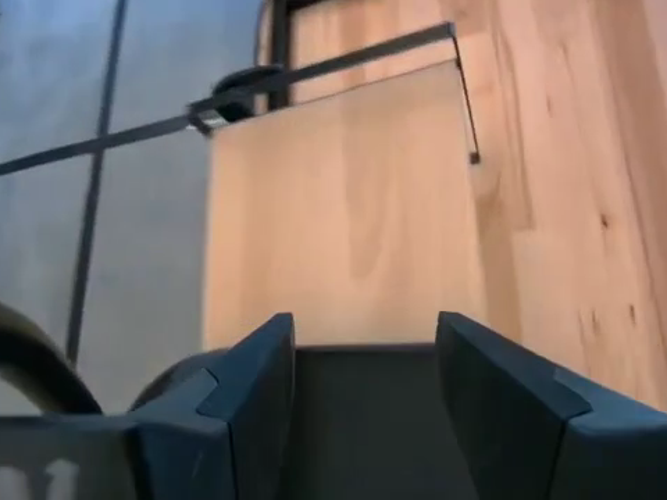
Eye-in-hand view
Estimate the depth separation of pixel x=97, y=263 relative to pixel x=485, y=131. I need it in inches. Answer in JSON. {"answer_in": 53.4}
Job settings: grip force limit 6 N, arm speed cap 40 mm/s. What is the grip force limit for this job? The grip force limit is 6 N.
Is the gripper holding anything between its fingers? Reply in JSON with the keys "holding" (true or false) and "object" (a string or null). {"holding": false, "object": null}
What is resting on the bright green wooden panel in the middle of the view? The panel in the middle is light tan wood rather than bright green, and nothing can be seen resting on it.
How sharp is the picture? Somewhat blurry and soft
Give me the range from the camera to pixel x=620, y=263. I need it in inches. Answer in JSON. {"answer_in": 14.1}
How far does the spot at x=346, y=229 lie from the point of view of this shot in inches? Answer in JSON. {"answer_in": 11.5}
